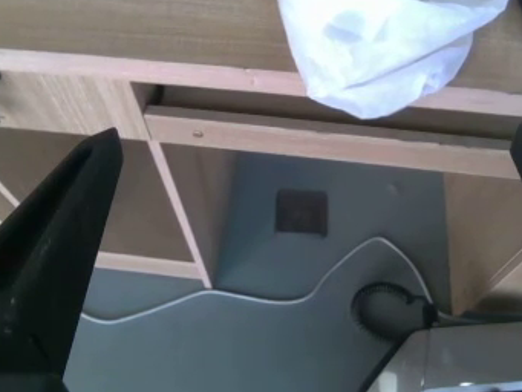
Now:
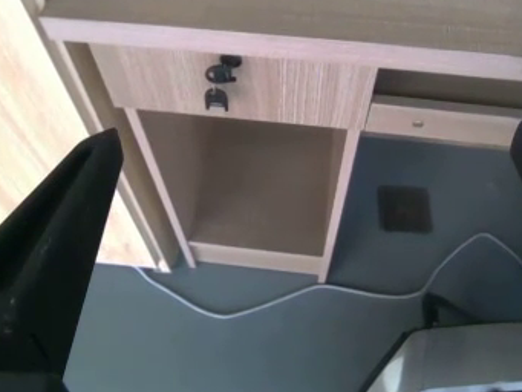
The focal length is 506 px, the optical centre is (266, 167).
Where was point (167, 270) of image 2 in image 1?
hidden
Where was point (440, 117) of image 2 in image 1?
[215, 126]
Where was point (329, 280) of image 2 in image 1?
[216, 286]
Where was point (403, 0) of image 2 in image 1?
[147, 11]
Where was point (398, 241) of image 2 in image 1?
[290, 245]
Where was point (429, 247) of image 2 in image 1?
[320, 251]
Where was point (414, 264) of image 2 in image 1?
[302, 268]
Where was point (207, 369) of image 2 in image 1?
[84, 375]
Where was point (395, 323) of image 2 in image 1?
[278, 329]
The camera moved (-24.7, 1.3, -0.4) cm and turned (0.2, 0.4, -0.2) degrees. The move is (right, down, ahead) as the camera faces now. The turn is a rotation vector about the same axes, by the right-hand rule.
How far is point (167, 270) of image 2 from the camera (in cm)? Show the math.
Same point in image 1: hidden, so can't triangulate
Depth by eye ≈ 105.1 cm
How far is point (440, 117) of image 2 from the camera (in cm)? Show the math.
Same point in image 1: (215, 126)
Lens distortion: small
With the camera's turn undone = (215, 126) rotated by (-0.2, -0.4, 0.2) degrees = (212, 128)
Shift in x = 212 - 440 = -228 px
Pixels from centre = 212 - 266 = -54 px
Depth = (focal length · move right - pixels from centre · move ahead) / shift = (506 · (-24.7) - (-54) · (-0.4)) / (-228) = (-12498.2 - 21.6) / (-228) = -12519.8 / (-228) = 54.9 cm
